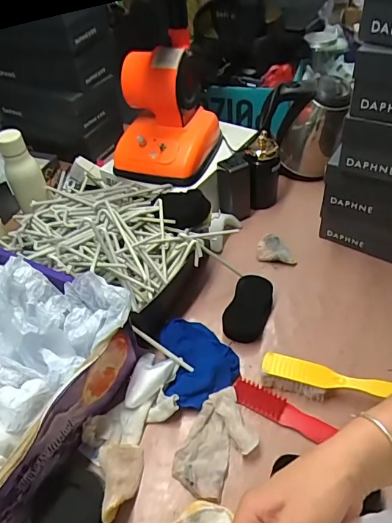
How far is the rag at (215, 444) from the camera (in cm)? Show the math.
Edge pixels: (234, 388), (173, 477)
Real size ≈ 14.9 cm
Apparent size = √((234 - 173)² + (477 - 388)²) = 108 px
Focal length ≈ 420 px
Depth = focal length × real size / apparent size = 420 × 14.9 / 108 = 57.9 cm
